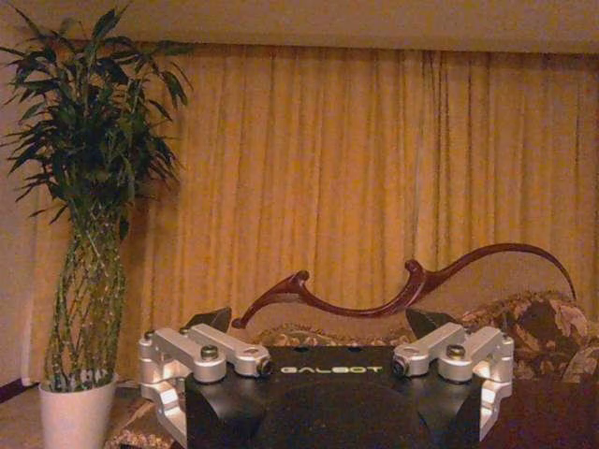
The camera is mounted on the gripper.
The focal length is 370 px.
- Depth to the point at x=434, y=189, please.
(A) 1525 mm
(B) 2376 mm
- B
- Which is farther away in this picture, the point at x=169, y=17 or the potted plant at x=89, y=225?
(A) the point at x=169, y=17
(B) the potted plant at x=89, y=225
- A
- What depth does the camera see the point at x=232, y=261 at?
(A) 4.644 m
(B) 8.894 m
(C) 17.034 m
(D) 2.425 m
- D
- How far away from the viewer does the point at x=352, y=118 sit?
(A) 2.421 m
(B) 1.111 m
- A
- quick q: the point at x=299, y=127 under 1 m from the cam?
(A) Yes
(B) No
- B
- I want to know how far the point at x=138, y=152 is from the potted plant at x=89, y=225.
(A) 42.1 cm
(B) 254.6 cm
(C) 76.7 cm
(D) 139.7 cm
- A
